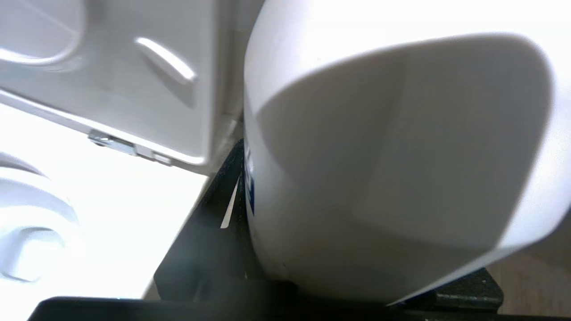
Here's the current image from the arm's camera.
How much distance separates the camera from pixel (86,236)? In centimetres, please. Return JSON.
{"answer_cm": 32.3}

What's the distance between pixel (7,236) and pixel (16,124)? In centimetres, please. Return JSON.
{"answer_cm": 17.1}

Give the depth of pixel (144,265) relative to the camera. In centimetres, please. Return JSON.
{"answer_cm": 33.0}

distance from pixel (144,265) to pixel (103,250)? In centimetres, please. Return JSON.
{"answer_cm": 4.7}

